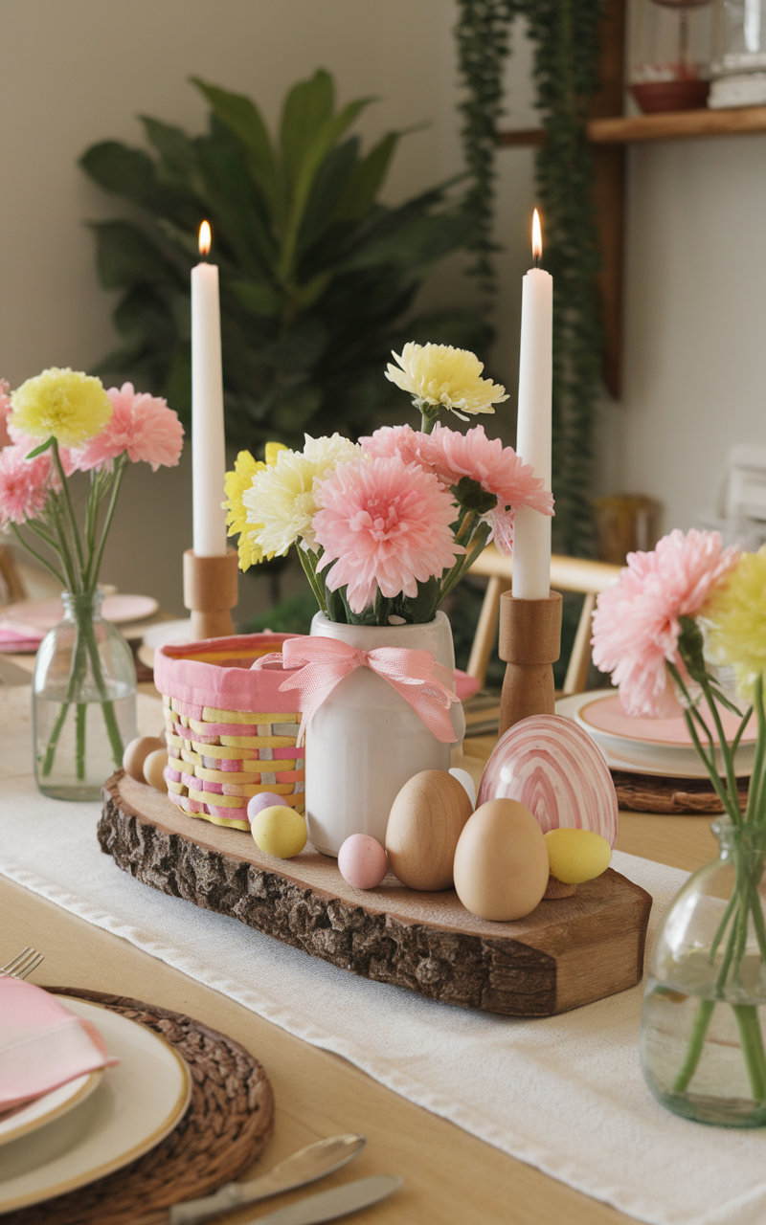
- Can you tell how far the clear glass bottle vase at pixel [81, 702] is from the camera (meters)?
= 1.364
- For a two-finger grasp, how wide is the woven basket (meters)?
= 0.080
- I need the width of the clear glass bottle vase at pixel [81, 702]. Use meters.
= 0.072
